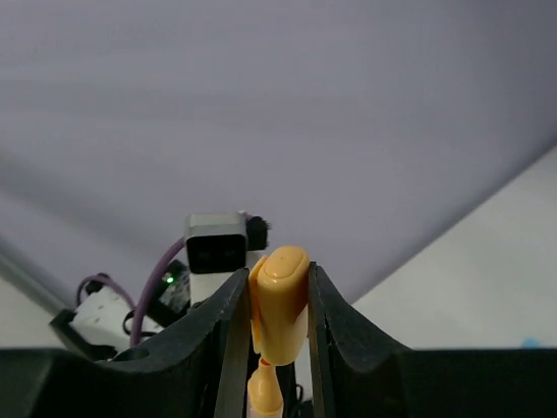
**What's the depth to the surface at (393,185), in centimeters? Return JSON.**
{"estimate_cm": 75.1}

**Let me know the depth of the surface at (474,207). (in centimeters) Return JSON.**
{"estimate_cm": 77.4}

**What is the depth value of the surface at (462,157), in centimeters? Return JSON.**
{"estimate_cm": 74.4}

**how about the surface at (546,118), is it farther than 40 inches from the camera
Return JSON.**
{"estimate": false}

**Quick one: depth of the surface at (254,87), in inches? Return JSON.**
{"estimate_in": 26.9}

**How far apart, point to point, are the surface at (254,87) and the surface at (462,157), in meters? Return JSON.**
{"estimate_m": 0.406}

